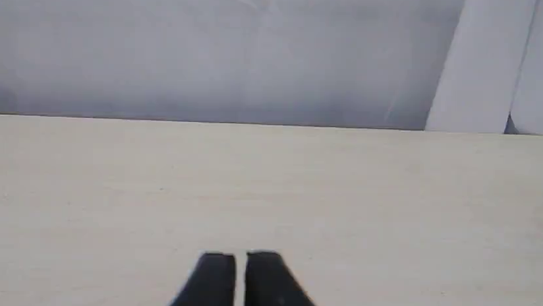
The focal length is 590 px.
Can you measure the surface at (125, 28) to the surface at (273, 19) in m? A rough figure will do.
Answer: 0.17 metres
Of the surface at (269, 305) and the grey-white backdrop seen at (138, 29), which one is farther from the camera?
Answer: The grey-white backdrop seen at (138, 29)
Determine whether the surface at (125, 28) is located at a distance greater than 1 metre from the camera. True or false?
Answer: False
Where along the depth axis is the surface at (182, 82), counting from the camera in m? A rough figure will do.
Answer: 0.71 metres
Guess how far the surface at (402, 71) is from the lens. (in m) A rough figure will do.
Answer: 0.73 metres
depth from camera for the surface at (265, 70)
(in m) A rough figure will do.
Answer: 0.71 metres
